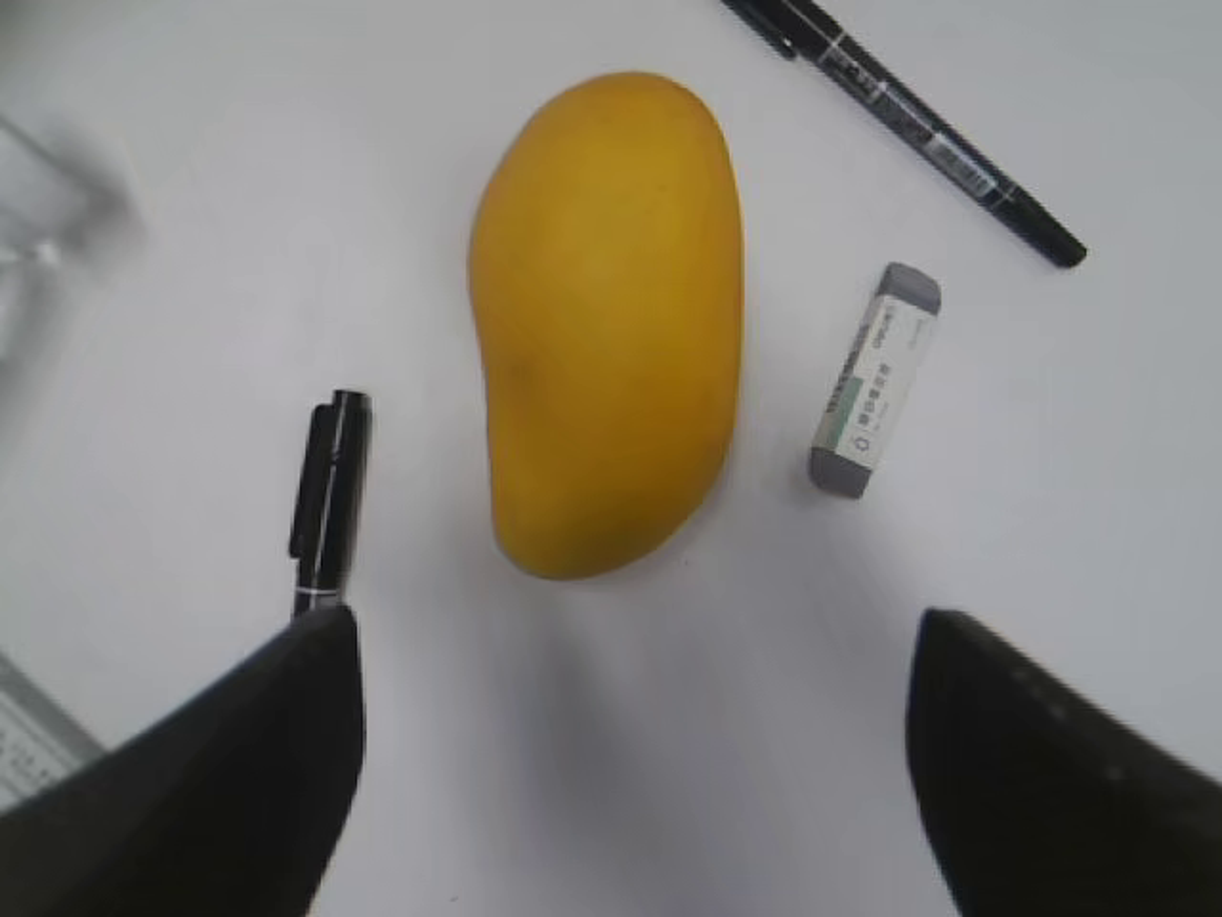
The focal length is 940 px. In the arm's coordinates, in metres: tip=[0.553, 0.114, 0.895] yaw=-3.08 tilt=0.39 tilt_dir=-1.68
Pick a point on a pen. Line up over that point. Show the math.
Pen: pixel (333, 467)
Spot straight below the gripper: (594, 571)
Gap right in the picture ~ -0.064 m
Gap up in the picture ~ 0.023 m
Picture right, in the arm's axes = (cos(yaw), sin(yaw)) = (cos(-3.08), sin(-3.08)) = (-0.998, -0.062)
Picture up, in the arm's axes = (-sin(yaw), cos(yaw)) = (0.062, -0.998)
Move = gap right * picture right + gap up * picture up = -0.064 * (-0.998, -0.062) + 0.023 * (0.062, -0.998) = (0.065, -0.019) m
New position = tip + move = (0.553, 0.114) + (0.065, -0.019) = (0.618, 0.095) m
Length of the move = sqrt(0.065**2 + (-0.019)**2) = 0.068 m
Lined up before the move (within 0.02 m)? 0.068 >= 0.02, so no
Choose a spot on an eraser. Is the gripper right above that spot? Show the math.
Eraser: pixel (902, 316)
Spot straight below the gripper: (594, 571)
Gap right in the picture ~ 0.081 m
Gap up in the picture ~ 0.063 m
Picture right, in the arm's axes = (cos(yaw), sin(yaw)) = (cos(-3.08), sin(-3.08)) = (-0.998, -0.062)
Picture up, in the arm's axes = (-sin(yaw), cos(yaw)) = (0.062, -0.998)
Move = gap right * picture right + gap up * picture up = 0.081 * (-0.998, -0.062) + 0.063 * (0.062, -0.998) = (-0.077, -0.068) m
New position = tip + move = (0.553, 0.114) + (-0.077, -0.068) = (0.476, 0.046) m
Length of the move = sqrt((-0.077)**2 + (-0.068)**2) = 0.103 m
Lined up (within 0.02 m)? 0.103 >= 0.02, so no
